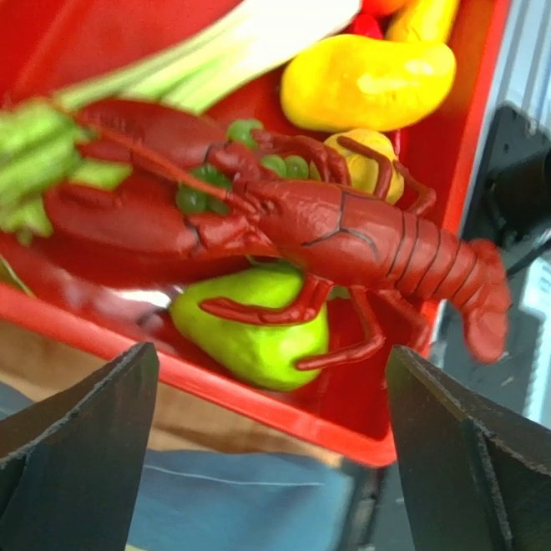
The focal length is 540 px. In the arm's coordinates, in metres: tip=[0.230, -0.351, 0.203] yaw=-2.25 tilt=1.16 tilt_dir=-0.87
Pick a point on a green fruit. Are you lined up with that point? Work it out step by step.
Green fruit: pixel (257, 351)
Where the gripper would land if it went straight down: (171, 386)
Error right in the picture ≈ 0.048 m
Error up in the picture ≈ 0.021 m
Picture right, in the arm's axes = (cos(yaw), sin(yaw)) = (cos(-2.25), sin(-2.25)) = (-0.628, -0.778)
Picture up, in the arm's axes = (-sin(yaw), cos(yaw)) = (0.778, -0.628)
Move = error right · picture right + error up · picture up = 0.048 · (-0.628, -0.778) + 0.021 · (0.778, -0.628) = (-0.014, -0.051) m
Goal = tip + move = (0.230, -0.351) + (-0.014, -0.051) = (0.216, -0.402) m
Length of the move = √((-0.014)² + (-0.051)²) = 0.053 m
Lined up (within 0.02 m)? 0.053 ≥ 0.02, so no
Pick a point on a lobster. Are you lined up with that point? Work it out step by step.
Lobster: pixel (361, 244)
Where the gripper would land if it went straight down: (171, 386)
Error right in the picture ≈ 0.091 m
Error up in the picture ≈ 0.076 m
Picture right, in the arm's axes = (cos(yaw), sin(yaw)) = (cos(-2.25), sin(-2.25)) = (-0.628, -0.778)
Picture up, in the arm's axes = (-sin(yaw), cos(yaw)) = (0.778, -0.628)
Move = error right · picture right + error up · picture up = 0.091 · (-0.628, -0.778) + 0.076 · (0.778, -0.628) = (0.002, -0.119) m
Goal = tip + move = (0.230, -0.351) + (0.002, -0.119) = (0.232, -0.470) m
Length of the move = √(0.002² + (-0.119)²) = 0.119 m
Lined up (within 0.02 m)? 0.119 ≥ 0.02, so no
